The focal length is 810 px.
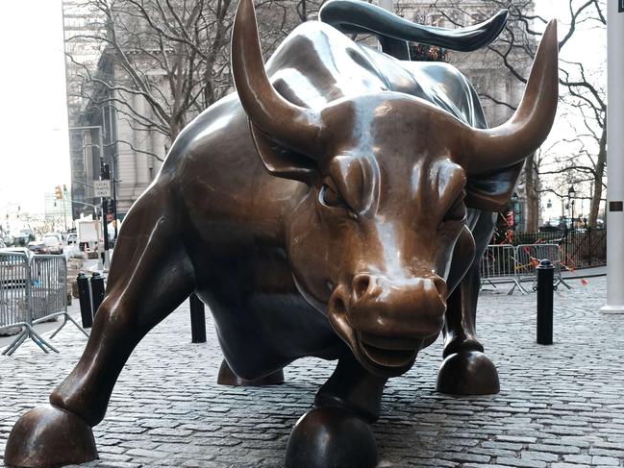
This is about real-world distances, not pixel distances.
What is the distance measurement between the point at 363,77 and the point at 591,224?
31029 mm

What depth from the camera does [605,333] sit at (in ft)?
31.2

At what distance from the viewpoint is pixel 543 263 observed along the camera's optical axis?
928cm

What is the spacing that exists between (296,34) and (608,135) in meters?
8.94

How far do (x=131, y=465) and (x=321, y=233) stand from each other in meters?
1.66

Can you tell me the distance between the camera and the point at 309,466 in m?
3.59

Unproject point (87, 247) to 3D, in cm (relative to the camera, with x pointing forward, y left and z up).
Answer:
(5030, 1394, -84)

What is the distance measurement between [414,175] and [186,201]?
1330 mm

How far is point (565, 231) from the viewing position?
2785cm

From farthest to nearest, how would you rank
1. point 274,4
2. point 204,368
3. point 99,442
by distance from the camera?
point 274,4
point 204,368
point 99,442

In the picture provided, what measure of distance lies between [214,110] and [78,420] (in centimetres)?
175

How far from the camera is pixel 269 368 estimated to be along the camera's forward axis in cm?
430

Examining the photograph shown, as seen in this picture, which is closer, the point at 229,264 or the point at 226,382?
the point at 229,264

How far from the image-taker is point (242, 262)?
391 centimetres

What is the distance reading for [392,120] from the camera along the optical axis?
3.30 m

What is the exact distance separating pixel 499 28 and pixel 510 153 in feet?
10.4

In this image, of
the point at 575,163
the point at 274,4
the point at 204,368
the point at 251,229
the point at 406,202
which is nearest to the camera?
the point at 406,202

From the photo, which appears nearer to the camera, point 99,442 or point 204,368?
point 99,442

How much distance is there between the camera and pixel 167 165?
4218 mm

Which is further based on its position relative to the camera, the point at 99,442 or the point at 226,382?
the point at 226,382

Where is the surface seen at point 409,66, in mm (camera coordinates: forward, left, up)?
(5965, -716, 1234)

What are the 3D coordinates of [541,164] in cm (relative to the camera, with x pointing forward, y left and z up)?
(4613, -1311, 395)

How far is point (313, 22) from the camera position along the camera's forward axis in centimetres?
471
